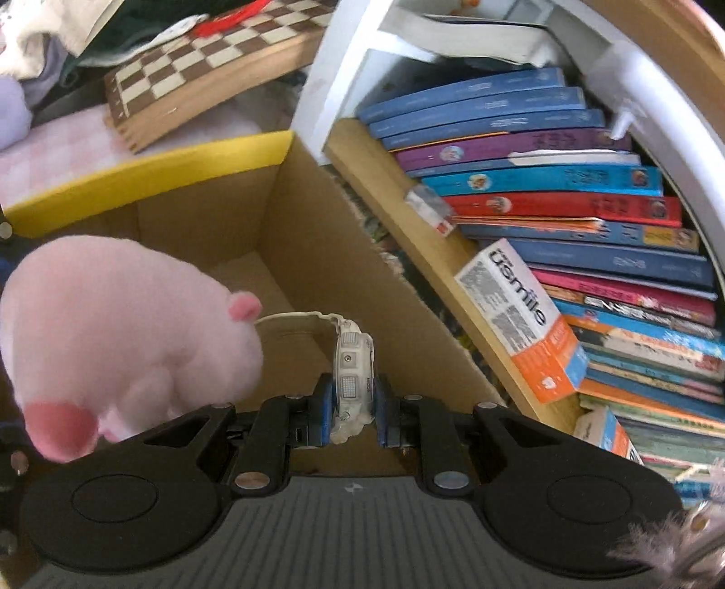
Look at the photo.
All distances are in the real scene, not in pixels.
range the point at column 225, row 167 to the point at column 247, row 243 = 8.8 centimeters
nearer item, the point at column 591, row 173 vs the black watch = Not in the image
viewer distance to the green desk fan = No green desk fan in view
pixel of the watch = column 350, row 376
